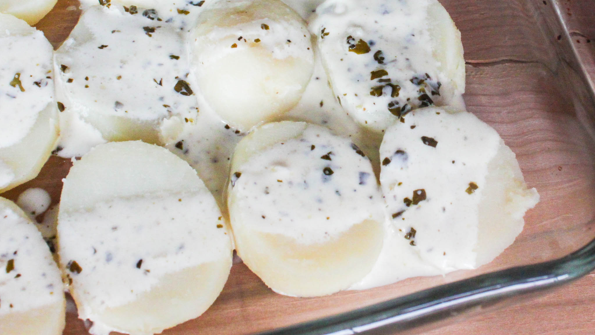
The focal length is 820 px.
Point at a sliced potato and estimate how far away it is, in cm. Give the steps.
Location: (140, 239)
Endpoints: (111, 144), (167, 326)
Span in the image = sqrt((167 - 111)^2 + (326 - 144)^2) = 190 px
Actual span ≈ 5.6 cm
Distance = focal length * actual span / span in the image = 820 * 5.6 / 190 = 24.2 cm
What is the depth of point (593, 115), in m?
0.277
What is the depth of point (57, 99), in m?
0.271
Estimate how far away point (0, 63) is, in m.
0.264
